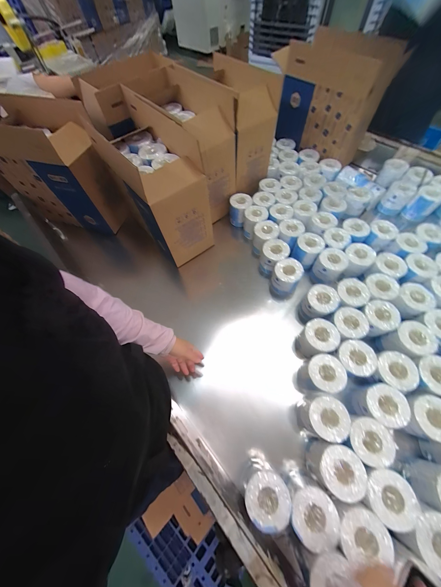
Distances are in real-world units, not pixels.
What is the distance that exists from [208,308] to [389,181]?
1047 millimetres

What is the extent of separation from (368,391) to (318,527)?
315 mm

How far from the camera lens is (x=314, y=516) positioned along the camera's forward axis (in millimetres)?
421

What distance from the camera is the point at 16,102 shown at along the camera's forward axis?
2.306 feet

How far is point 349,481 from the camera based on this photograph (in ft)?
1.44

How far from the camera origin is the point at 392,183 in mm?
924

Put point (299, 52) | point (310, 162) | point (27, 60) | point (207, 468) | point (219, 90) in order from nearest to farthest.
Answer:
point (207, 468) → point (219, 90) → point (299, 52) → point (310, 162) → point (27, 60)

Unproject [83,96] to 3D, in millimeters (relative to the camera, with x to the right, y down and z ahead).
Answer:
(-503, -727, 730)

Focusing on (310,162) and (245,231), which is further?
(310,162)

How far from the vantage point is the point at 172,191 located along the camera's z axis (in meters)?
0.60

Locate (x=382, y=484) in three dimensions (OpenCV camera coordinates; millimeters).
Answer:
(358, 423, 439)

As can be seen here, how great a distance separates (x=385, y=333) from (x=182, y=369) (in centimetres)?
63.2

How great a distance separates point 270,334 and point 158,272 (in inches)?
29.45

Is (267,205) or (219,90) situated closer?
(219,90)

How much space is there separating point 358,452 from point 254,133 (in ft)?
3.70

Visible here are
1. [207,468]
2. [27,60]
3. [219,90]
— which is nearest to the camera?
[207,468]

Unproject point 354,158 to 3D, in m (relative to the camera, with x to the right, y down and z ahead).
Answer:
(0.784, -0.790, 1.159)

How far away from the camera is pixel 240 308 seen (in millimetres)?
853

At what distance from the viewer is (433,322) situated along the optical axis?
1.963 ft

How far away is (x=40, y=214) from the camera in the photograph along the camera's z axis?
3.219 ft

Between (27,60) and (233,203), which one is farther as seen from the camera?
(27,60)

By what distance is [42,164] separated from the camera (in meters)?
0.69

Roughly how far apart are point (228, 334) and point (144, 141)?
79.9 centimetres
